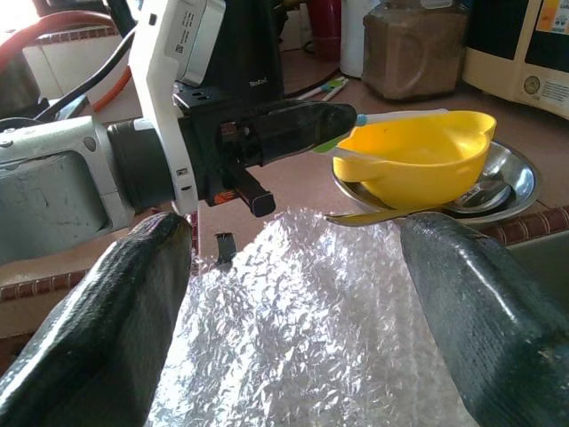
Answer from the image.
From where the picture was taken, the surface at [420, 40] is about 44 cm away.
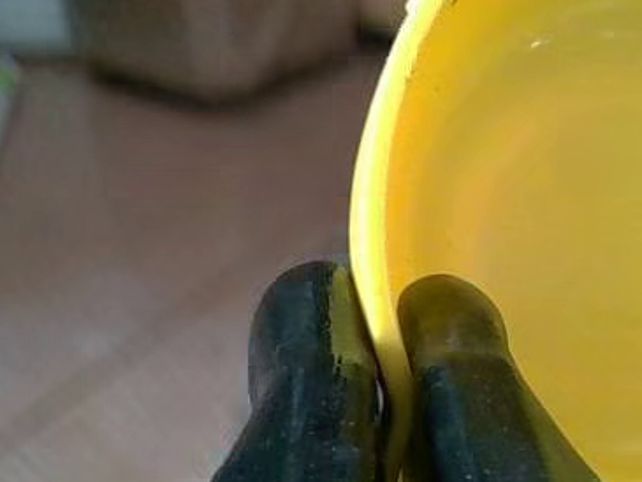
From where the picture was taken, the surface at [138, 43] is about 32 cm away.
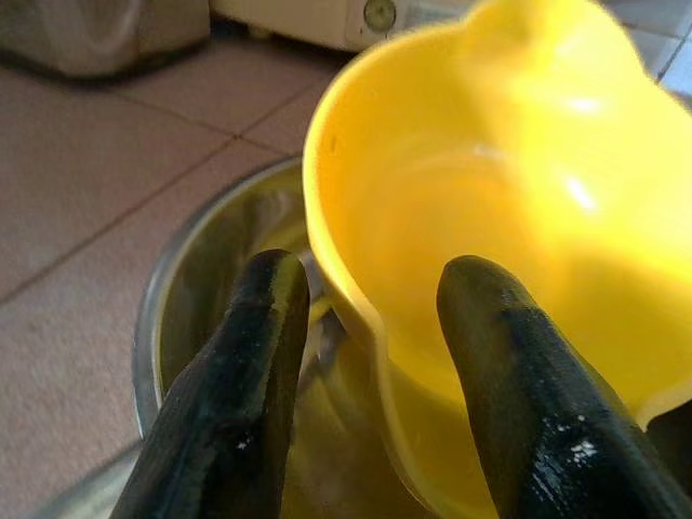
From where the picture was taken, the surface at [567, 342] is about 7 cm away.
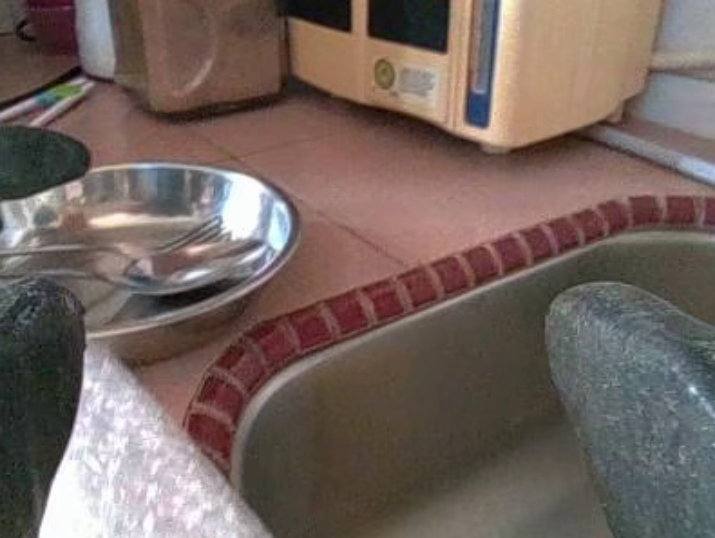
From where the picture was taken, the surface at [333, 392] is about 31 cm away.
